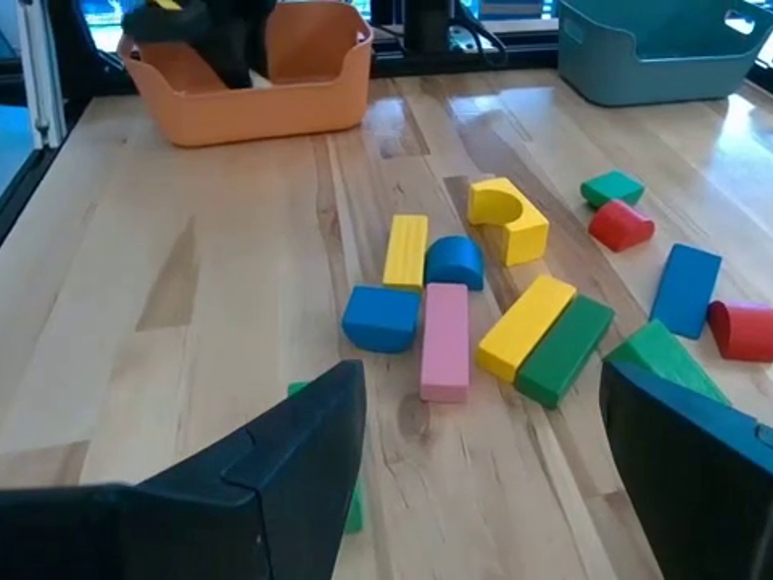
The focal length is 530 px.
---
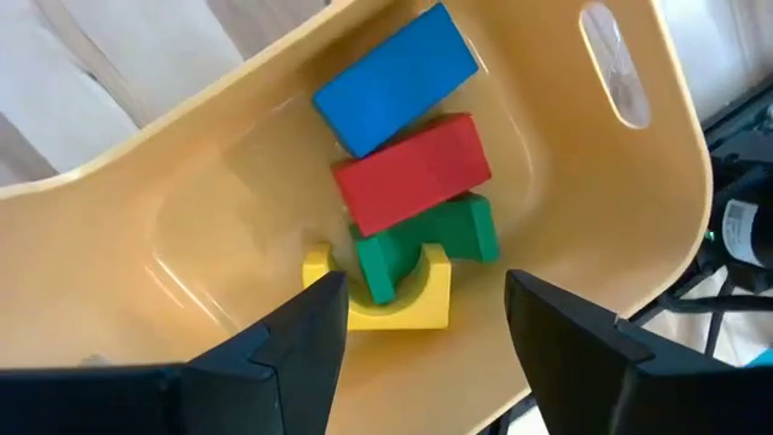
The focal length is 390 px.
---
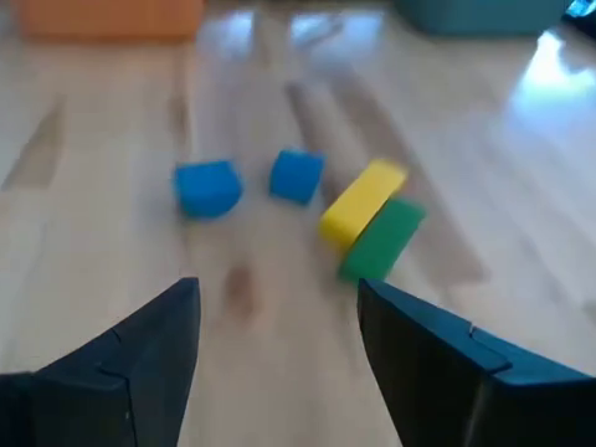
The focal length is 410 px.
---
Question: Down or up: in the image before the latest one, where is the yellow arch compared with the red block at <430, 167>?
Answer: down

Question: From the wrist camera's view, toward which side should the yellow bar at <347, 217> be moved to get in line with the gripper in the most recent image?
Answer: left

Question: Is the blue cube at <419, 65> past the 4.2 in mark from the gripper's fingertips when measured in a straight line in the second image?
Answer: no

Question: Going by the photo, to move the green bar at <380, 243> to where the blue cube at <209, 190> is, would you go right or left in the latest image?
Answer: left

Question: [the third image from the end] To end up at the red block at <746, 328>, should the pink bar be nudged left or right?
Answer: right

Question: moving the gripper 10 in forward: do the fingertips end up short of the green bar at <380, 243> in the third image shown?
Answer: no

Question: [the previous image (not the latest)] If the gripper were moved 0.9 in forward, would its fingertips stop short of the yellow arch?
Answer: yes

